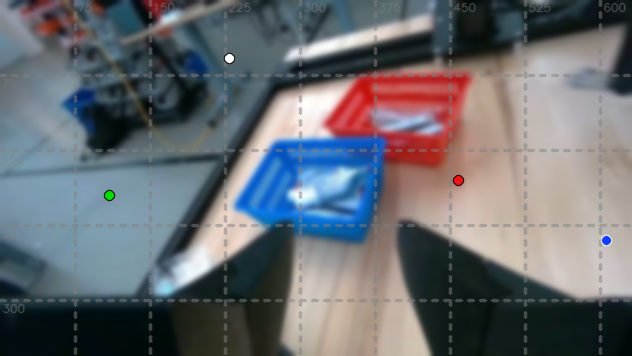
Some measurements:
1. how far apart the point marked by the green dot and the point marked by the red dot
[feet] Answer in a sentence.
Measured in 3D, the distance from the point marked by the green dot to the point marked by the red dot is 9.3 ft.
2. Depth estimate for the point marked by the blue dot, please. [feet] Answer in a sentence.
The point marked by the blue dot is at a depth of 0.8 ft.
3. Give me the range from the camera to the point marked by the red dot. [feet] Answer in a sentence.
The point marked by the red dot sits 1.1 ft from the camera.
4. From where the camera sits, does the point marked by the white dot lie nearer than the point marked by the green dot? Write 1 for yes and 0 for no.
0
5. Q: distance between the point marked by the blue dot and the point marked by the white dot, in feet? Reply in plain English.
Straight-line distance, the point marked by the blue dot to the point marked by the white dot: 12.8 ft.
